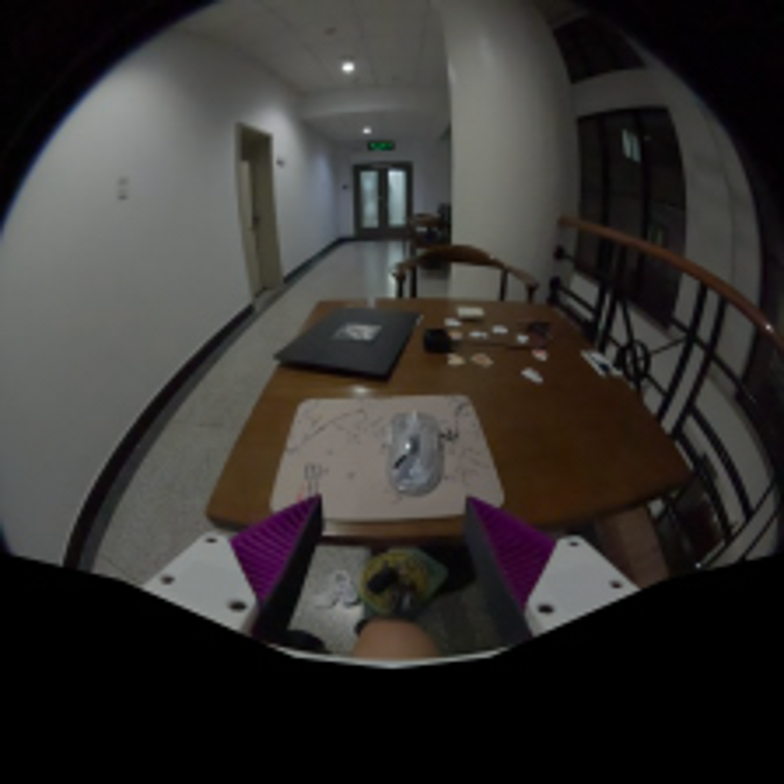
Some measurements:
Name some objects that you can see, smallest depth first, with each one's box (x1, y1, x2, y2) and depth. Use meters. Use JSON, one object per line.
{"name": "beige placemat", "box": [270, 396, 504, 522], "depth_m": 0.382}
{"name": "small black box", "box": [424, 329, 452, 354], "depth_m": 0.588}
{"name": "black laptop", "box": [276, 308, 420, 378], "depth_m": 0.613}
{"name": "wooden chair", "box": [392, 245, 539, 301], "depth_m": 1.466}

